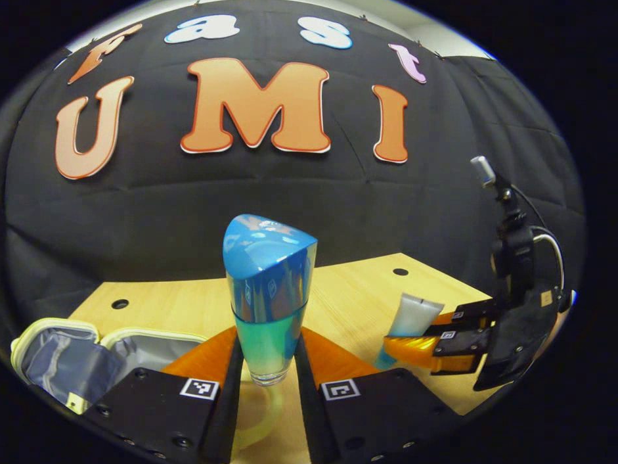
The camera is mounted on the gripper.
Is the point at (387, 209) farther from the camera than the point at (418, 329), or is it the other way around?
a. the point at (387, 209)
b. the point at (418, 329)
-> a. the point at (387, 209)
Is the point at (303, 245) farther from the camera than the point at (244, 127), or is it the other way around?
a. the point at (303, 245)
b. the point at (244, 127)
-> b. the point at (244, 127)
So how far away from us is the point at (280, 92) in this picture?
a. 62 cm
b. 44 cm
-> b. 44 cm
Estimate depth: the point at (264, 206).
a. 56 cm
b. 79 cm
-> a. 56 cm
